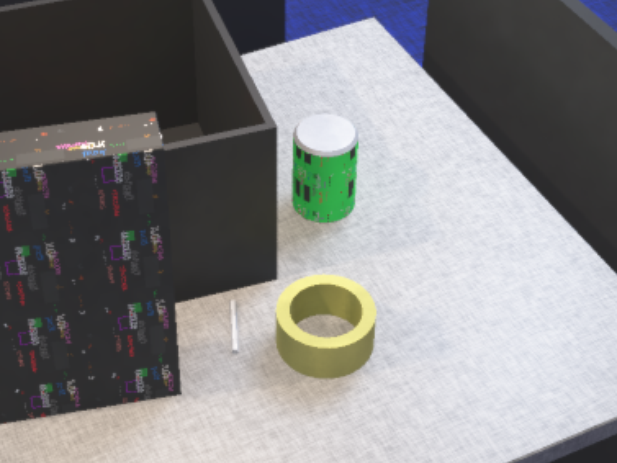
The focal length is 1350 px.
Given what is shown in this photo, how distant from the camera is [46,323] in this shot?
127.2 cm

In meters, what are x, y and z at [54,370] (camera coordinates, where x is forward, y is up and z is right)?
(1.319, -0.136, -0.248)

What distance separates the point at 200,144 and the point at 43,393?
29.2cm

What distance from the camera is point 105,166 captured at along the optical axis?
3.797 ft

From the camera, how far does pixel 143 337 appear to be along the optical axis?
4.318 ft

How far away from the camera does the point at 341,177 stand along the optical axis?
1.53 metres

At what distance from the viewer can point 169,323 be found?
1.31 meters

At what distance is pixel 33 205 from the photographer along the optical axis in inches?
46.01

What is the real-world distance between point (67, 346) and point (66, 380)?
5.0 centimetres

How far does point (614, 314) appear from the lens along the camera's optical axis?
148.1 centimetres

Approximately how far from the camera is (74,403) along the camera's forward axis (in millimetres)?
1359

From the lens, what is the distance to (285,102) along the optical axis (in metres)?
1.74

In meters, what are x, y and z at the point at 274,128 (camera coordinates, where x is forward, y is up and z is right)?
(1.357, 0.104, -0.035)

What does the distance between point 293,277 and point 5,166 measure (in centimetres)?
45.7

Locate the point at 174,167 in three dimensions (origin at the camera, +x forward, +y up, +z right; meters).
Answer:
(1.347, 0.064, -0.134)
